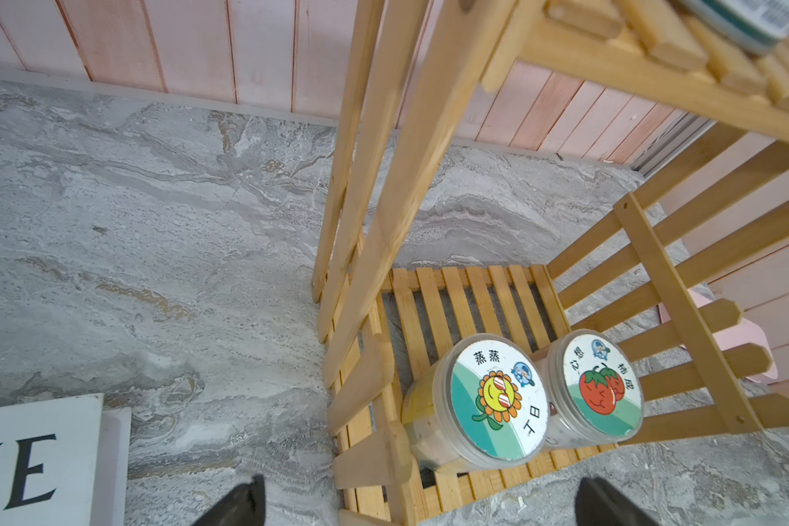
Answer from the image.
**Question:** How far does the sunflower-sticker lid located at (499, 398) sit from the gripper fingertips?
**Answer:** About 135 millimetres

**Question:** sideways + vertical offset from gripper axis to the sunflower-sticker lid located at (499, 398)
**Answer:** Right: 52 millimetres, down: 64 millimetres

